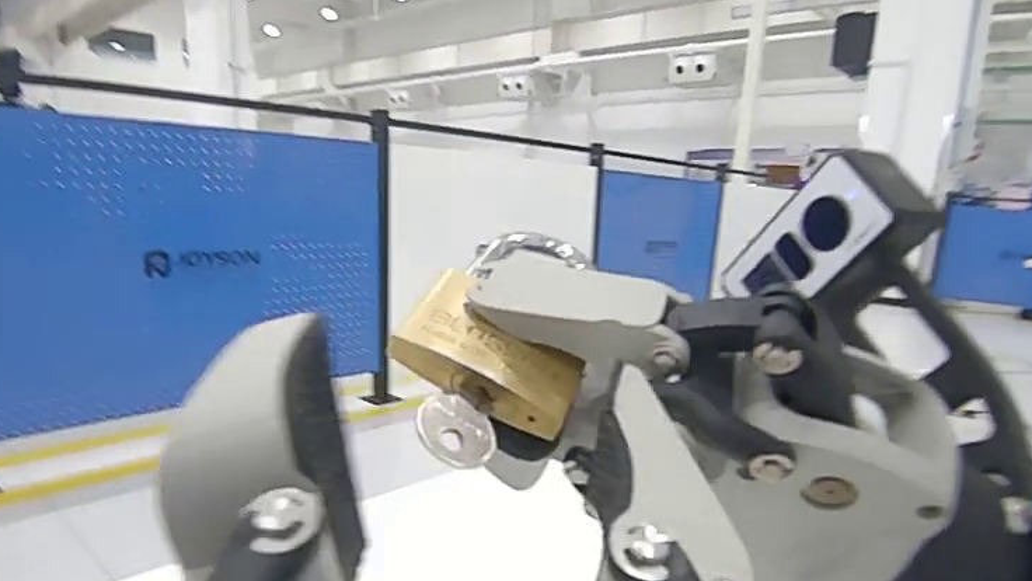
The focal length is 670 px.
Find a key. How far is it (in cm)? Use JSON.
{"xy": [457, 437], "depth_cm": 16.2}
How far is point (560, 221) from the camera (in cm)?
351.6
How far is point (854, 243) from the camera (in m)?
0.211
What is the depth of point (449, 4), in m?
6.972
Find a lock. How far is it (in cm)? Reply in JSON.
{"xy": [485, 355], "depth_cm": 16.0}
